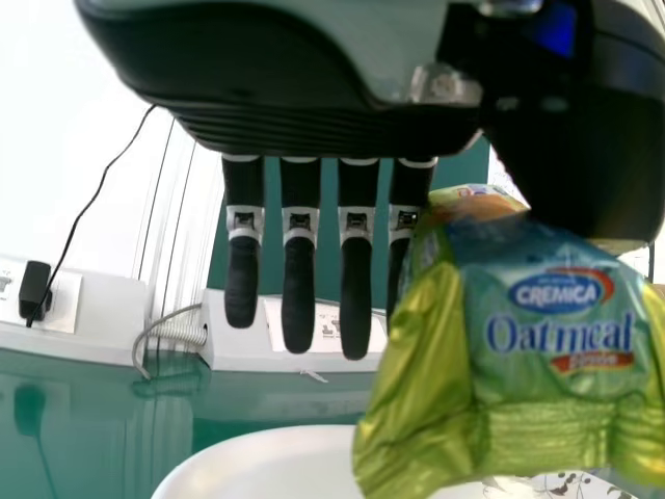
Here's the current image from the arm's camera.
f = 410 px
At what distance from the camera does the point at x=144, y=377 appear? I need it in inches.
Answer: 14.6 inches.
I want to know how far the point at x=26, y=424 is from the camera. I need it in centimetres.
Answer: Roughly 22.4 centimetres from the viewpoint.
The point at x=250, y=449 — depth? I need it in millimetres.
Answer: Somewhere near 239 millimetres.
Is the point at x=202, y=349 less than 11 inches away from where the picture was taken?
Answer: No.
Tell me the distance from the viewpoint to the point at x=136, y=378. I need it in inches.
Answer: About 14.3 inches from the camera.
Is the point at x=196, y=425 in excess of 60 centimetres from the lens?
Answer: No.
